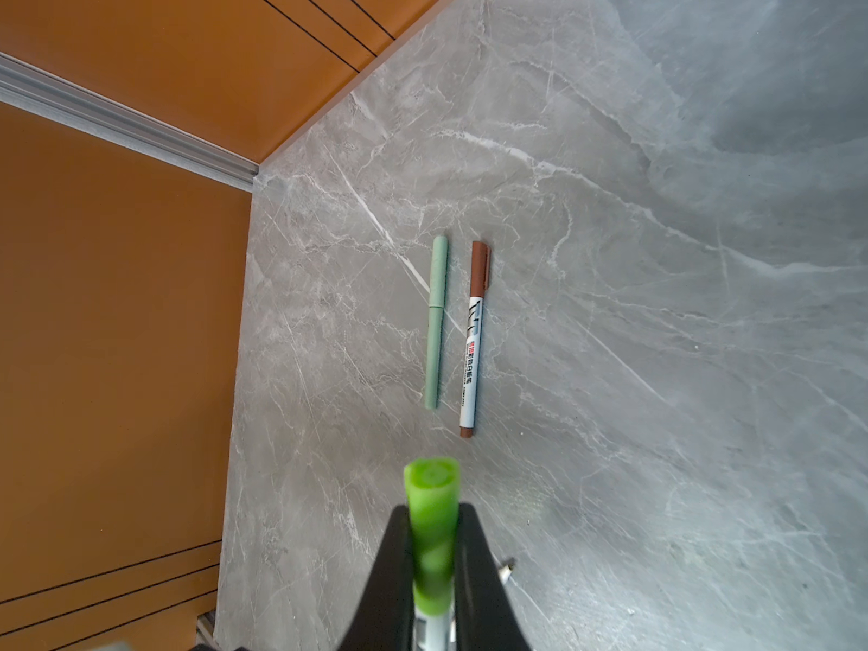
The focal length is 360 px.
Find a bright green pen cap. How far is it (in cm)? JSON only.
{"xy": [431, 476], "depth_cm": 8.2}
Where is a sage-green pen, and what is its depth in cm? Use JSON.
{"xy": [438, 274], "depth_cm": 31.1}
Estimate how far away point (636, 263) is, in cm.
21.6
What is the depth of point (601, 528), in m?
0.212
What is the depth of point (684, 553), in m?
0.185
